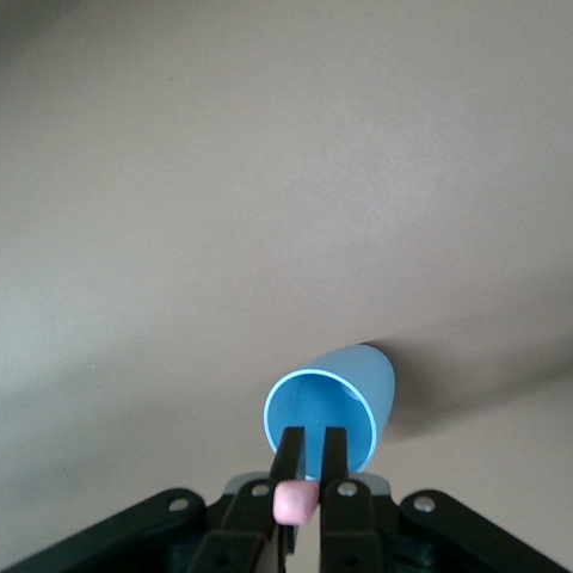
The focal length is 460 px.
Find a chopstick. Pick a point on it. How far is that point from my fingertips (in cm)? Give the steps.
Where the fingertips would meet: pixel (317, 456), depth ≈ 16.4 cm
Chopstick: pixel (295, 501), depth ≈ 11.4 cm
Forward = object depth - fingertip depth = 11.4 - 16.4 = -5.0 cm
Right of the fingertips ≈ -0.2 cm
Down from the fingertips ≈ -0.7 cm
Straight-line distance = sqrt(forward^2 + right^2 + down^2) = sqrt((-5.0)^2 + (-0.2)^2 + (-0.7)^2) = 5.1 cm
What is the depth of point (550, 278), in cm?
33.5
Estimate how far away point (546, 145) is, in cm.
32.2
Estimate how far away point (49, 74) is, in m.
0.446
